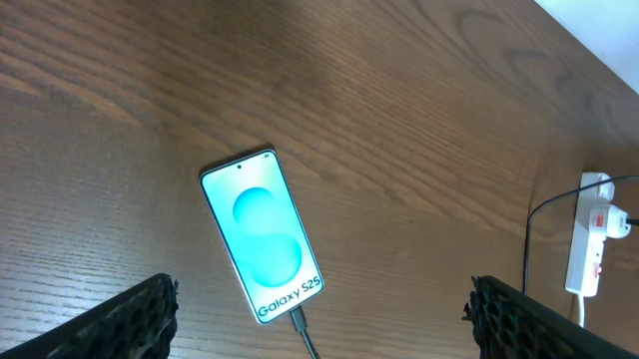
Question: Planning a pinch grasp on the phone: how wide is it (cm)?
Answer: My estimate is 6.9 cm.

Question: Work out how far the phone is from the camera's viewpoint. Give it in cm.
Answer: The phone sits about 27.8 cm away.

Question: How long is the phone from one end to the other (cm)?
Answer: Around 14.4 cm long.

